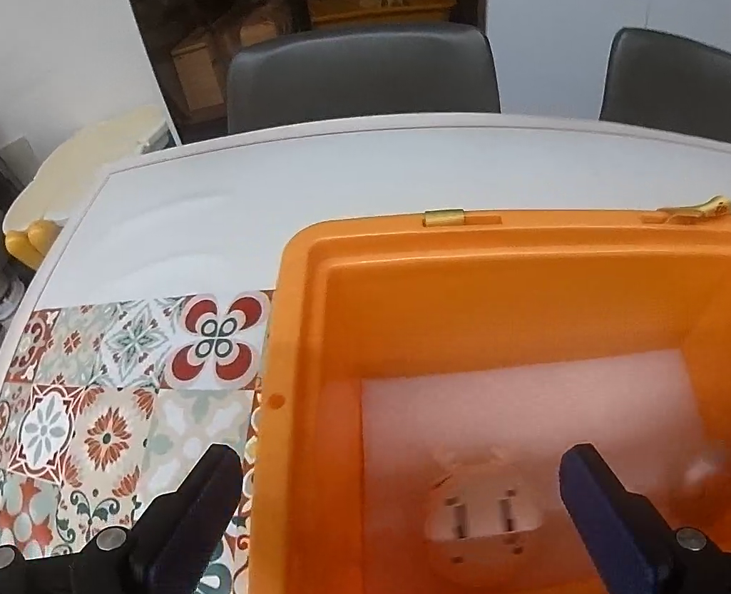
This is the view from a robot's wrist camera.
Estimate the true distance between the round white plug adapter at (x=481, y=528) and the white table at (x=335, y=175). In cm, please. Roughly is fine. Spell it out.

forty centimetres

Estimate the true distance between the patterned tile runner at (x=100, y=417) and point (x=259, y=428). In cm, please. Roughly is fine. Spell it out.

twenty-seven centimetres

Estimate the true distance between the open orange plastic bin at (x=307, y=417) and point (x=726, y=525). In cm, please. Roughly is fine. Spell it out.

twenty-eight centimetres

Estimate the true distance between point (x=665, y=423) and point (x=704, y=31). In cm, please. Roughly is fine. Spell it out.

one hundred seven centimetres

